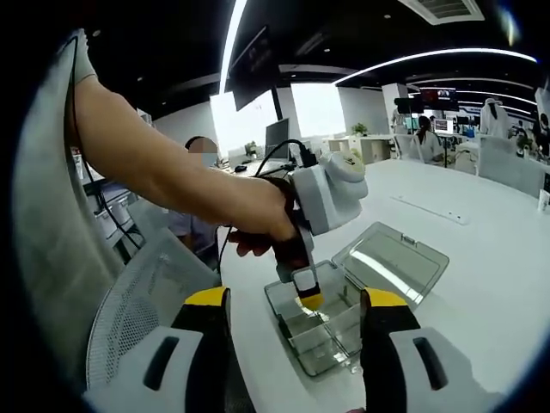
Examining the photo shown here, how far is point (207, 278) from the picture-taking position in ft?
1.102

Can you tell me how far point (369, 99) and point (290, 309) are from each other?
6.122 m

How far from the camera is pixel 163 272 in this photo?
24.6cm

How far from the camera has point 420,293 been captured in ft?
0.567

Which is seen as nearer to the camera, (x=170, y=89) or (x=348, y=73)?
(x=170, y=89)

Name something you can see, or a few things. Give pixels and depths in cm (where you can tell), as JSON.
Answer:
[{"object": "grey mesh chair", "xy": [142, 297]}, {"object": "box", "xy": [331, 340], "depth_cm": 19.6}, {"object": "lid", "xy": [395, 262], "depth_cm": 23.6}]

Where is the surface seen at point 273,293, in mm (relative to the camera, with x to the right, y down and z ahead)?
(-26, 132, 264)

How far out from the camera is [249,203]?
154 millimetres

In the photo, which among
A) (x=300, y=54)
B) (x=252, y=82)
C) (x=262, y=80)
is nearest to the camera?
(x=262, y=80)

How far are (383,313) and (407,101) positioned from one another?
3825 millimetres

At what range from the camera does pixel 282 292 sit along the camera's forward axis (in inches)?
10.72

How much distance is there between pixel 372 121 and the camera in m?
4.748

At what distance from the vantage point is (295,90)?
13.429 feet

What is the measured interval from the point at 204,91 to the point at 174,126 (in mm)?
1054

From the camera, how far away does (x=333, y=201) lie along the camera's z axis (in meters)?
0.166

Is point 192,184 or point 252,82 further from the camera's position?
point 252,82

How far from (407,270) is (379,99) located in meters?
6.338

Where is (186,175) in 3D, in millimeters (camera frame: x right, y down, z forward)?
(-88, -30, 134)
